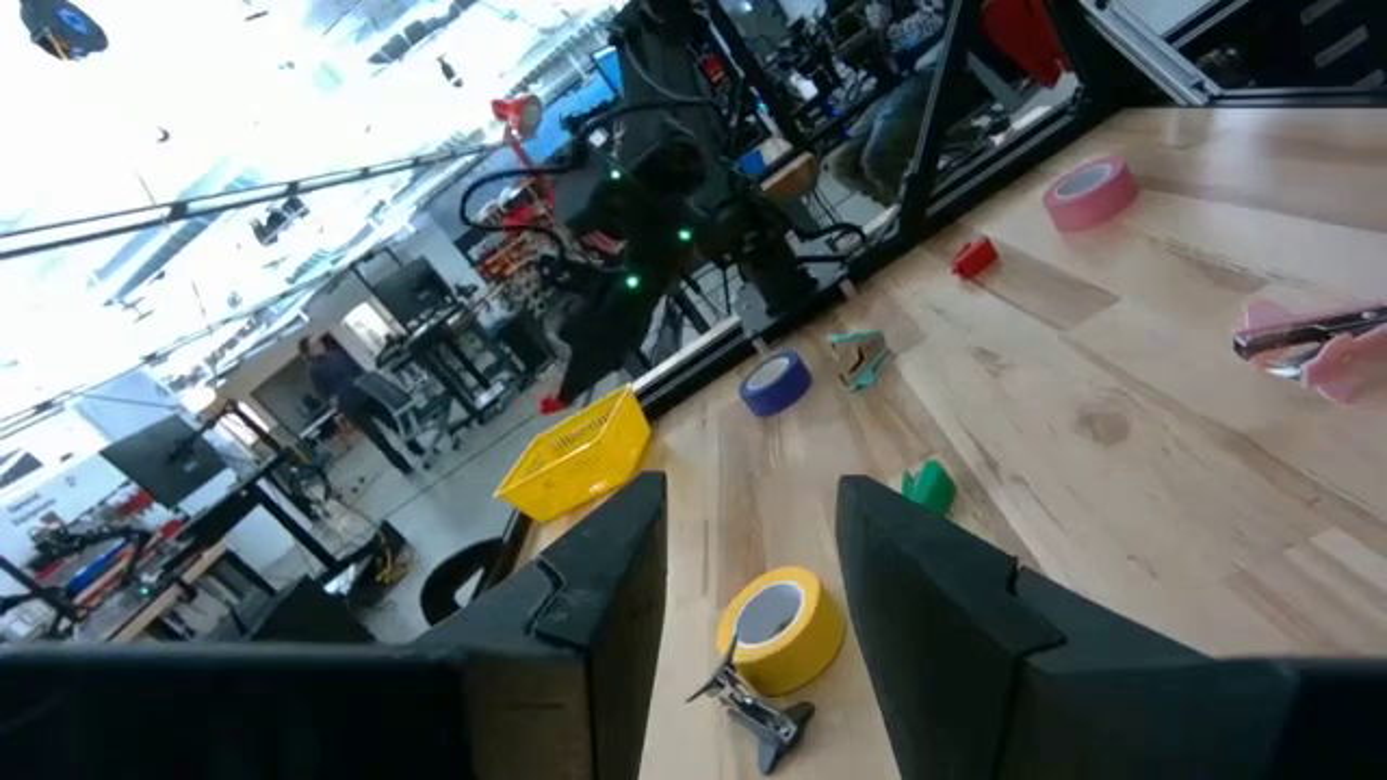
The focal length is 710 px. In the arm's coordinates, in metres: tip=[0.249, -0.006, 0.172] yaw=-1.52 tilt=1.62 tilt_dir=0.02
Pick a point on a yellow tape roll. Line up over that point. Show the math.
Yellow tape roll: pixel (783, 616)
Spot straight below the gripper: below the picture
Offset right in the picture ≈ -0.066 m
Offset up in the picture ≈ 0.204 m
Picture right, in the arm's axes = (cos(yaw), sin(yaw)) = (cos(-1.52), sin(-1.52)) = (0.051, -0.999)
Picture up, in the arm's axes = (-sin(yaw), cos(yaw)) = (0.999, 0.051)
Move = offset right × picture right + offset up × picture up = -0.066 × (0.051, -0.999) + 0.204 × (0.999, 0.051) = (0.200, 0.076) m
New position = tip + move = (0.249, -0.006) + (0.200, 0.076) = (0.449, 0.070) m
Distance to move = √(0.200² + 0.076²) = 0.214 m
Lined up already (within 0.02 m)? 0.214 ≥ 0.02, so no
